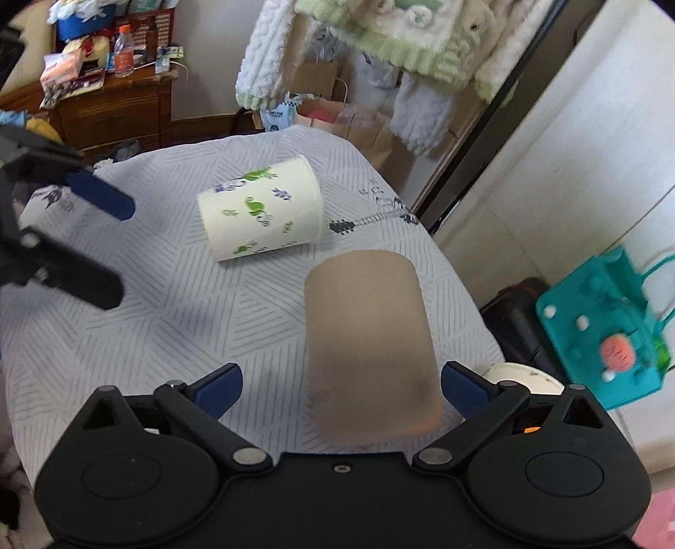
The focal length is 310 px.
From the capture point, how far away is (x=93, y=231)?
203mm

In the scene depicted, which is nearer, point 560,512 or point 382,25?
point 560,512

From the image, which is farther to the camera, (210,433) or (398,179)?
(398,179)

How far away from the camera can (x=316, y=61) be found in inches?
40.18

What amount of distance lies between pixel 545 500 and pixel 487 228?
84.4 cm

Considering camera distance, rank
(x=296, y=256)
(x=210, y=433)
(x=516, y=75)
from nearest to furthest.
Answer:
(x=210, y=433) → (x=296, y=256) → (x=516, y=75)

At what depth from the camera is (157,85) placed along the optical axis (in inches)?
26.33

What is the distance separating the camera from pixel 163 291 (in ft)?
0.67

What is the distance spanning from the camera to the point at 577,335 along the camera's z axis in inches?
18.73

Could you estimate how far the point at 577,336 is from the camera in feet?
1.56

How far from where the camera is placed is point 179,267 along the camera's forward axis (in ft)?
0.71

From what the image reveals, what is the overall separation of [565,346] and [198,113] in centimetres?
155.2

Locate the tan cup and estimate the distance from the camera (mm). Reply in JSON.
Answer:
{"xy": [367, 338], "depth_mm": 157}

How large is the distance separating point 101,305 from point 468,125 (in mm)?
998

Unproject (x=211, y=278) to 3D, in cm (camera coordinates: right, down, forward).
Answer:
(-9.6, -1.2, 22.2)

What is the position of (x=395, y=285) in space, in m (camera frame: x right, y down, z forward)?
(0.030, -0.005, 0.169)

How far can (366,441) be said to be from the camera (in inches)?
5.72

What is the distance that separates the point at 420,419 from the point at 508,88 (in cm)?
54.0
